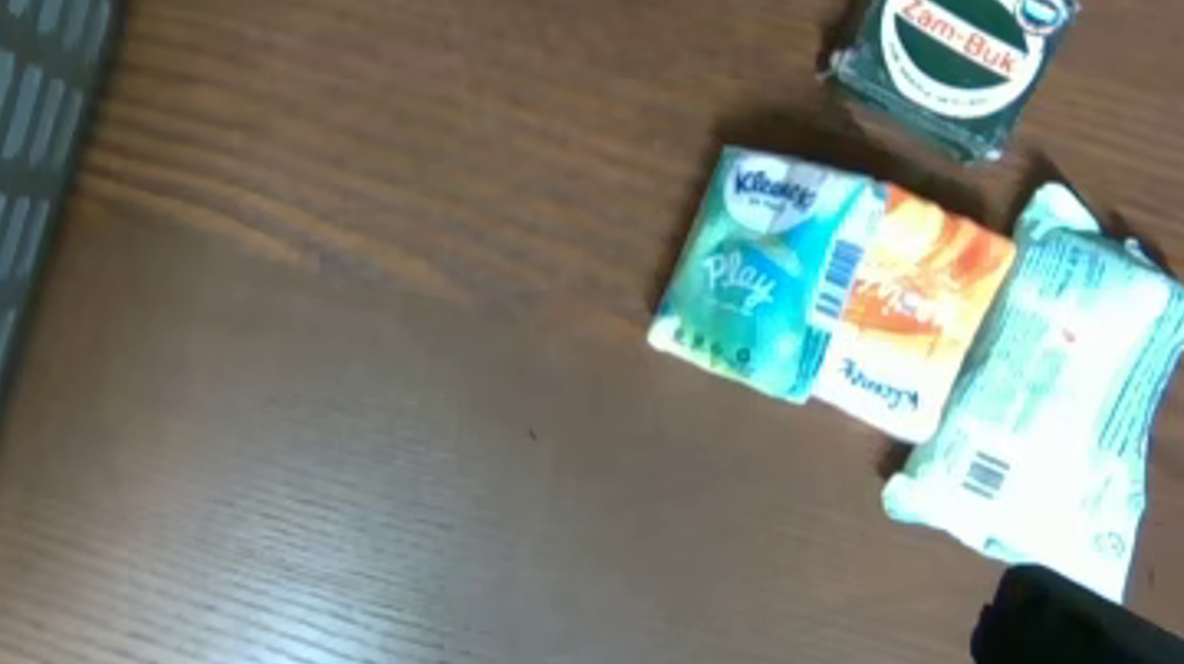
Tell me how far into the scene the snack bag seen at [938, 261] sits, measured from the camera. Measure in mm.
351 mm.

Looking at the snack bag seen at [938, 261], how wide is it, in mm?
42 mm.

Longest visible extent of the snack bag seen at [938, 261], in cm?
7.4 cm.

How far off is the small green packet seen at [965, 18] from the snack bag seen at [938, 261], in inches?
3.3 in.

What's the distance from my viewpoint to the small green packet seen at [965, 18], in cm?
35.8 cm.

